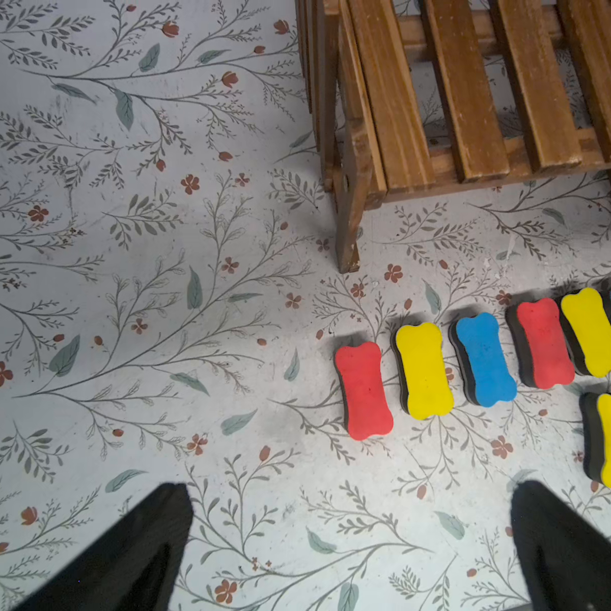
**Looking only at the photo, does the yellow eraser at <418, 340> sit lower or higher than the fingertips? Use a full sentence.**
In the photo, the yellow eraser at <418, 340> appears higher than the fingertips.

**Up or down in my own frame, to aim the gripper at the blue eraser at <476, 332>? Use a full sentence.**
In the gripper's own frame, pointing straight at the blue eraser at <476, 332> requires the gripper to move down.

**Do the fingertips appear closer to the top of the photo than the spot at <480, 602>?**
Yes.

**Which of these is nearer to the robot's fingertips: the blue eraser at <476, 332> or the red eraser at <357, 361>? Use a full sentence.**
Between the blue eraser at <476, 332> and the red eraser at <357, 361>, my fingertips are closest to the red eraser.

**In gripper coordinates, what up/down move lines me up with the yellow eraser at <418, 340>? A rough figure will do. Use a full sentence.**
The TCP, moving up or down in the tool frame to center on the yellow eraser at <418, 340>, needs to go 6 cm down.

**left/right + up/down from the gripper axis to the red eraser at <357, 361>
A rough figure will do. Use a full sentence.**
The in-plane displacement from the gripper axis to the red eraser at <357, 361> amounts to 1 cm to the right and 7 cm down.

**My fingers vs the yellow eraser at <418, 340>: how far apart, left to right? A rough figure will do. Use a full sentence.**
Relative to the jaws, the side-to-side position of the yellow eraser at <418, 340> is 6 cm to the right.

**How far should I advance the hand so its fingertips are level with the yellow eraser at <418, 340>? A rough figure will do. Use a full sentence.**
Moving straight along its axis, the tool tip reaches the level of the yellow eraser at <418, 340> after 18 cm.

